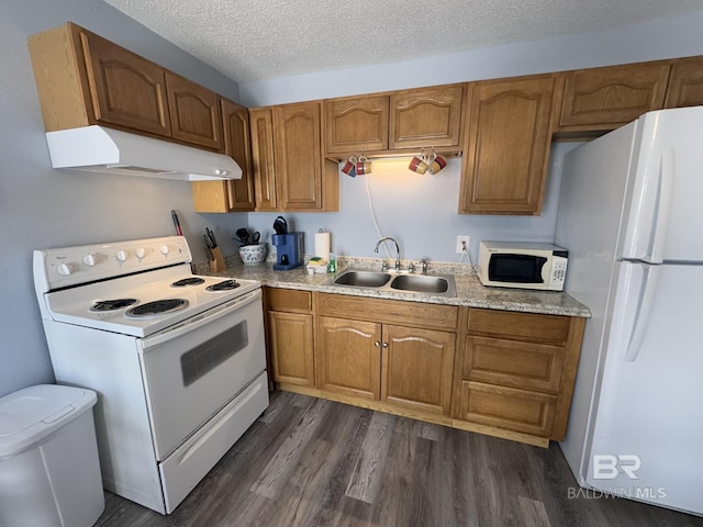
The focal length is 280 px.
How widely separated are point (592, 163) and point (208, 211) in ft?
8.17

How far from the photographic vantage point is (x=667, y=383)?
4.09ft

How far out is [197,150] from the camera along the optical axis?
167 centimetres

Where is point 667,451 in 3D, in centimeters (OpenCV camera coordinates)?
(146, 87, 130)

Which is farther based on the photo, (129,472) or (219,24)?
(219,24)

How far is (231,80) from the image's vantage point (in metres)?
2.40

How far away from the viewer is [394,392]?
1.92 m

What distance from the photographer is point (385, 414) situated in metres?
2.00

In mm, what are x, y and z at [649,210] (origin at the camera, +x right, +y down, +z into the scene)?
(1219, -218, 1146)

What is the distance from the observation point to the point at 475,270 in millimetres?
2156

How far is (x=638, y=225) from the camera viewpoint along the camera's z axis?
1167mm

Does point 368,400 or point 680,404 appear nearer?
point 680,404

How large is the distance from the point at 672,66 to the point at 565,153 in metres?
0.56

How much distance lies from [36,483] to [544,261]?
2.58 m

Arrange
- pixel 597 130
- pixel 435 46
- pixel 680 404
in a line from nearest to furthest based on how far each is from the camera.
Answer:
pixel 680 404 → pixel 597 130 → pixel 435 46

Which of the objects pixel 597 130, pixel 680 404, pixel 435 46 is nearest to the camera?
pixel 680 404

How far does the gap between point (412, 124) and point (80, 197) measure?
6.40ft

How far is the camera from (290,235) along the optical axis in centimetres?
236

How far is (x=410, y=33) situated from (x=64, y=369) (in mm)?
2661

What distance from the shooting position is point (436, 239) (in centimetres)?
222

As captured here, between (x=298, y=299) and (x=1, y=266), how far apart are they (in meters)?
1.41

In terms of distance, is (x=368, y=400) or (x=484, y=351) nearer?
(x=484, y=351)

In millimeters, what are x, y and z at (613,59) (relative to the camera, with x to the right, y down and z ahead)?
(1607, -1250, 1720)
